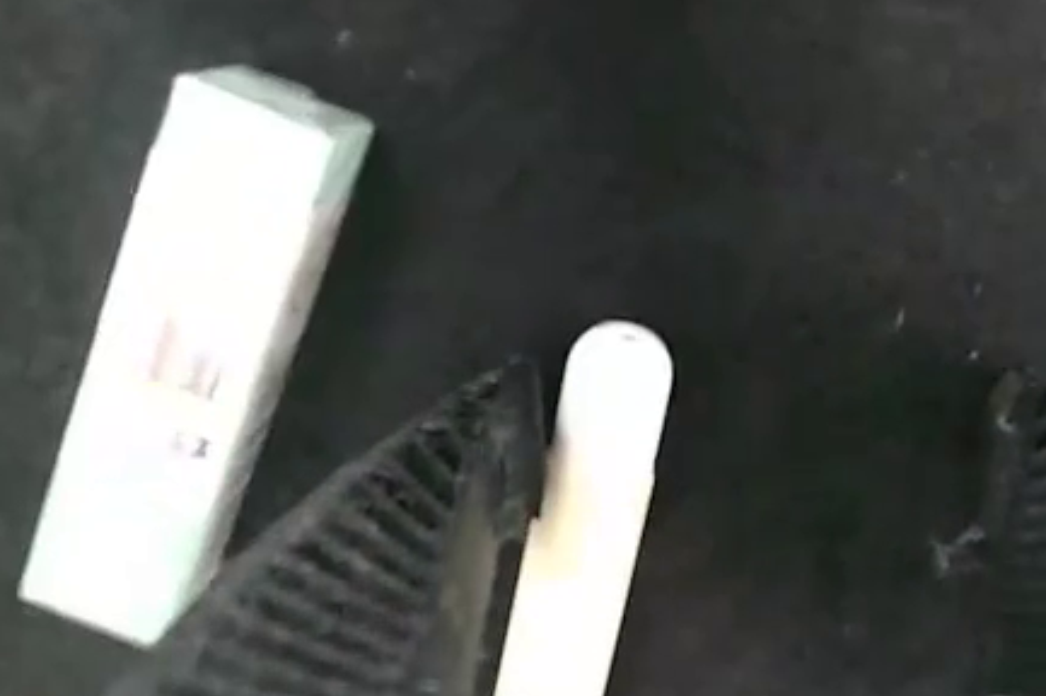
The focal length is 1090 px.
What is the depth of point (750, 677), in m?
0.134
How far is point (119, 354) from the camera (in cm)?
11.1
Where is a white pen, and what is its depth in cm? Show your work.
Position in the image: (588, 535)
Opposite edges: (518, 581), (623, 609)
Size in pixels = sqrt((623 - 518)^2 + (609 - 581)^2) = 109 px
Actual size ≈ 1.3 cm
Distance = focal length * actual size / size in pixels = 1090 * 1.3 / 109 = 13.0 cm
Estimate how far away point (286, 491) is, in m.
0.132
